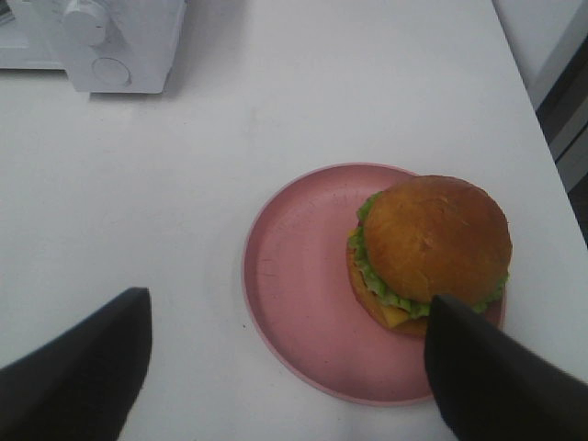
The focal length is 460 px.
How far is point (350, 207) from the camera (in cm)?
42.6
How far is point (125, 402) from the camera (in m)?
0.099
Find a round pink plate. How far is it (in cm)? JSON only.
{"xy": [294, 277], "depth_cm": 38.6}
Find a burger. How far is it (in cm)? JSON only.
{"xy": [431, 253], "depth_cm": 29.7}
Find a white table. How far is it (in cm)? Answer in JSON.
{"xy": [276, 91], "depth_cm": 51.4}
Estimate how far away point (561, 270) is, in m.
0.399
